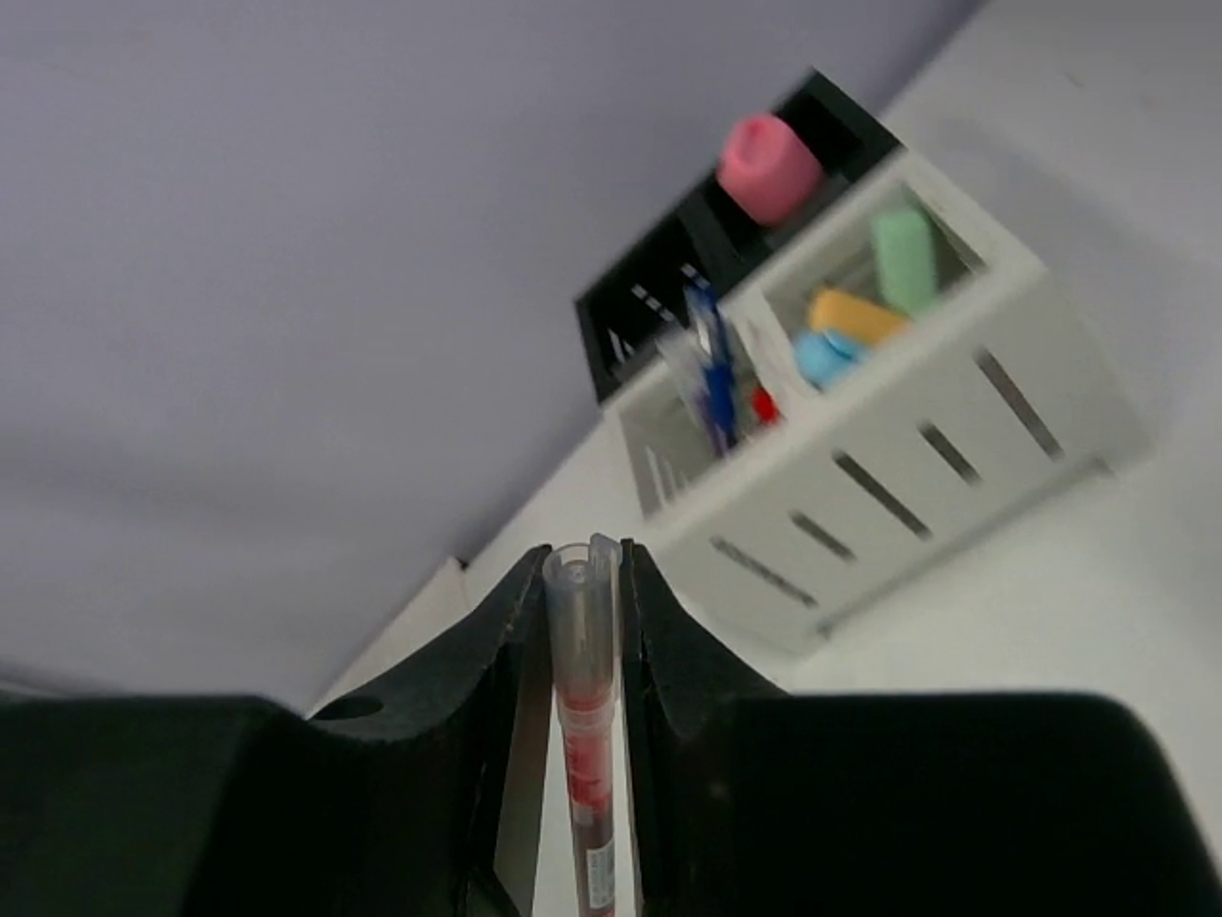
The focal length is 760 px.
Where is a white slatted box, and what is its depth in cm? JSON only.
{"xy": [986, 405], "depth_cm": 28.3}
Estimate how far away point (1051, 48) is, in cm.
47.4
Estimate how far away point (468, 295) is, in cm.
57.2
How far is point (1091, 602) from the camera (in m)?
0.31
